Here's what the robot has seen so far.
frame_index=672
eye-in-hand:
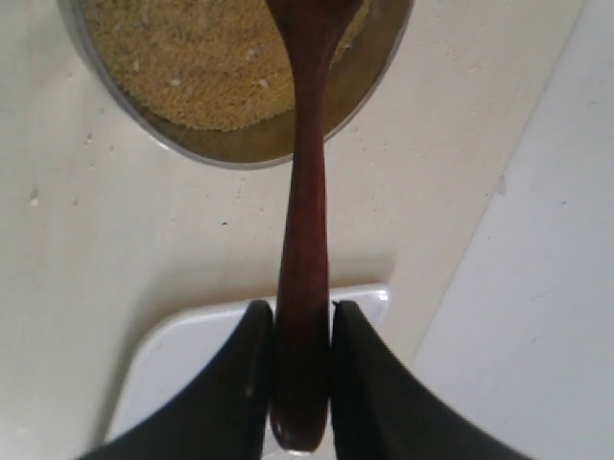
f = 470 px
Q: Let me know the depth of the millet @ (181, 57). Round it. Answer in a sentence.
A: Seen from the camera, the millet @ (181, 57) lies at a depth of 17 cm.
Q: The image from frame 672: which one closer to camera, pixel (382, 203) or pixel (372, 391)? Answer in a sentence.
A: In the comparison between pixel (382, 203) and pixel (372, 391), the closer to the camera is pixel (372, 391).
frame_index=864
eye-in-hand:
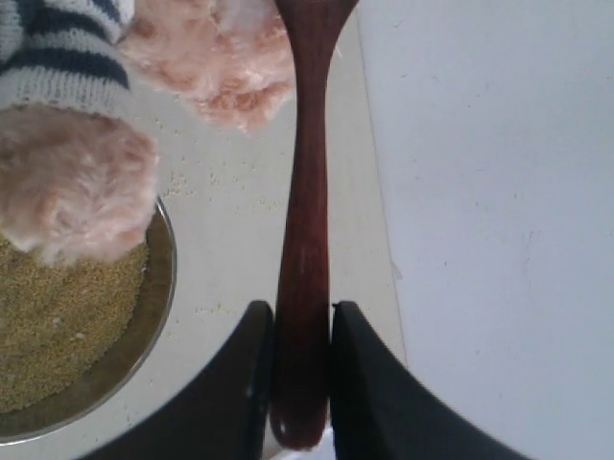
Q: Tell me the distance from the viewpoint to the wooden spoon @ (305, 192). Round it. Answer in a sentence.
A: The wooden spoon @ (305, 192) appears at a camera distance of 11 cm.
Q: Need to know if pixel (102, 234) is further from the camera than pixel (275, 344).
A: yes
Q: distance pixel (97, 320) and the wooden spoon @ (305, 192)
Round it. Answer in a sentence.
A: The direct distance between pixel (97, 320) and the wooden spoon @ (305, 192) works out to 19 cm.
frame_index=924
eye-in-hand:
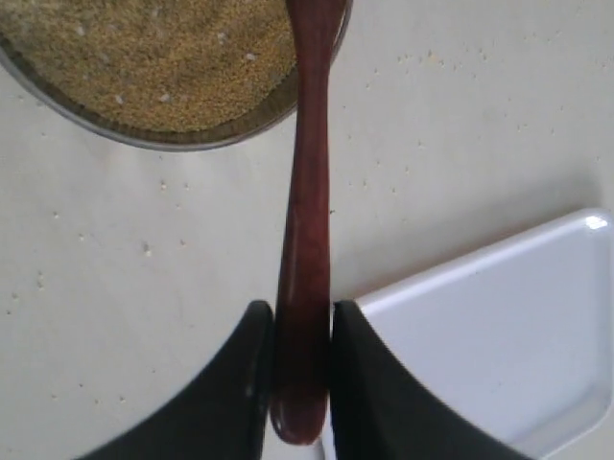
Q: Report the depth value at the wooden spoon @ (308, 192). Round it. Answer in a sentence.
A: The wooden spoon @ (308, 192) has a depth from the camera of 11 cm.
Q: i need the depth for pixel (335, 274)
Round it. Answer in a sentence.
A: From the viewpoint of this photo, pixel (335, 274) is 29 cm away.
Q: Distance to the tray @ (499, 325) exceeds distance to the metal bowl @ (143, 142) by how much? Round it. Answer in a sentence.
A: From the viewpoint, the tray @ (499, 325) is farther than the metal bowl @ (143, 142) by approximately 18 cm.
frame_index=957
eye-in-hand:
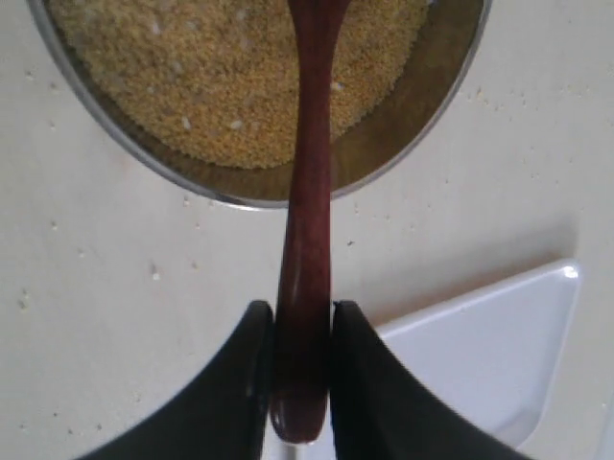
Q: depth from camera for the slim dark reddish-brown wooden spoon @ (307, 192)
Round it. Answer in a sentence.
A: Seen from the camera, the slim dark reddish-brown wooden spoon @ (307, 192) lies at a depth of 11 cm.
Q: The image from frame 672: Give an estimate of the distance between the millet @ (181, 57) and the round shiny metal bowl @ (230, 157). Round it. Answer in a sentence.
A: The real-world distance between the millet @ (181, 57) and the round shiny metal bowl @ (230, 157) is approximately 4 cm.
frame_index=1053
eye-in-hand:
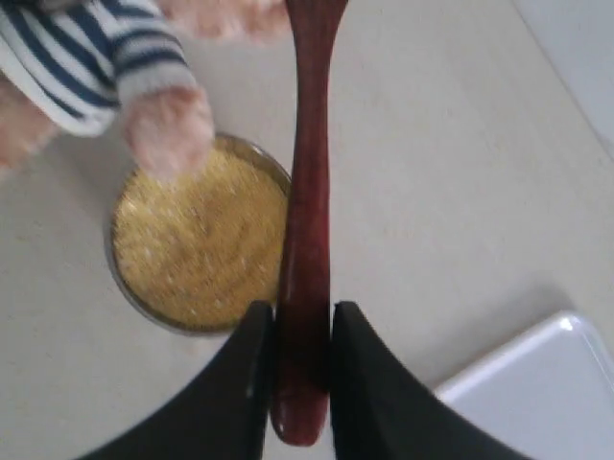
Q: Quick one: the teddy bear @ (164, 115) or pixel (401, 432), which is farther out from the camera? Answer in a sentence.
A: Of the two, pixel (401, 432) and the teddy bear @ (164, 115), the farther is the teddy bear @ (164, 115).
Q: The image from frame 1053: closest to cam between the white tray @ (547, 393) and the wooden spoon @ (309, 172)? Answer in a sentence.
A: Of the white tray @ (547, 393) and the wooden spoon @ (309, 172), the one in front from the camera's view is the wooden spoon.
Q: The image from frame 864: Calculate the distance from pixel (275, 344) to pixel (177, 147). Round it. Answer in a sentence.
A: The direct distance between pixel (275, 344) and pixel (177, 147) works out to 26 cm.
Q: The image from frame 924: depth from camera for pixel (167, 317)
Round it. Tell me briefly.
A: Pixel (167, 317) sits 25 cm from the camera.
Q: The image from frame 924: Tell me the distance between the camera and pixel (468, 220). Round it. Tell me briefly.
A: The range from the camera to pixel (468, 220) is 32 cm.
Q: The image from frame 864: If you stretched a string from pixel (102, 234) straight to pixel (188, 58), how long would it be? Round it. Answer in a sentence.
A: A string stretched from pixel (102, 234) to pixel (188, 58) would measure 8 cm.
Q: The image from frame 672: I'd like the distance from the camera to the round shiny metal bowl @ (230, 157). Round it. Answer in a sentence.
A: The distance from the camera to the round shiny metal bowl @ (230, 157) is 18 cm.
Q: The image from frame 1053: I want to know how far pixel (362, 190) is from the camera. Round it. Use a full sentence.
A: The distance from the camera to pixel (362, 190) comes out to 43 cm.
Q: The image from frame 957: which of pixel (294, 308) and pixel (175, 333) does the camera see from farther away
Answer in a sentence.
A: Comparing how far pixel (294, 308) and pixel (175, 333) are from the camera, the farther is pixel (175, 333).
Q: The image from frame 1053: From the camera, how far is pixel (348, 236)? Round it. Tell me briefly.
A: Pixel (348, 236) appears at a camera distance of 42 cm.
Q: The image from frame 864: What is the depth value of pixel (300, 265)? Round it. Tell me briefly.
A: The distance from the camera to pixel (300, 265) is 11 cm.
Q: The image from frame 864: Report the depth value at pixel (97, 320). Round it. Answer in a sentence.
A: By my estimate, pixel (97, 320) is 25 cm from the camera.
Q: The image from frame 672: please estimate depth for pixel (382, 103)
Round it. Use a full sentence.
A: The distance from the camera to pixel (382, 103) comes out to 33 cm.
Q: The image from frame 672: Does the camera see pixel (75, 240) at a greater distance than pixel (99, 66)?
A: yes
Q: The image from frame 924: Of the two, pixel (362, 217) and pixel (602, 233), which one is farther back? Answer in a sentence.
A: Between pixel (362, 217) and pixel (602, 233), the greater distance from the camera belongs to pixel (602, 233).
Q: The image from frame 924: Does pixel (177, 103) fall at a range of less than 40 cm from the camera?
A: yes
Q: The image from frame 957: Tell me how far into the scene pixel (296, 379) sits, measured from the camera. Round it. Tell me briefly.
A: Along the camera's viewing axis, pixel (296, 379) is 10 cm out.
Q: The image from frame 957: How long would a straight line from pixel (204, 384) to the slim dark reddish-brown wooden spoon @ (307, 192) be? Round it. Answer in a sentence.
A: From pixel (204, 384) to the slim dark reddish-brown wooden spoon @ (307, 192) it is 5 cm.
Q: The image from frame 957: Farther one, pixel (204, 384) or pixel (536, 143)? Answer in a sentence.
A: When pixel (204, 384) and pixel (536, 143) are compared by camera distance, the farther is pixel (536, 143).
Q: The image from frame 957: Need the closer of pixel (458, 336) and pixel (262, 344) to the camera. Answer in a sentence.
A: In the depth comparison of pixel (458, 336) and pixel (262, 344), the closer one is pixel (262, 344).
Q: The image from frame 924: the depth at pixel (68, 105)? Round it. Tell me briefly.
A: The camera sees pixel (68, 105) at a depth of 17 cm.
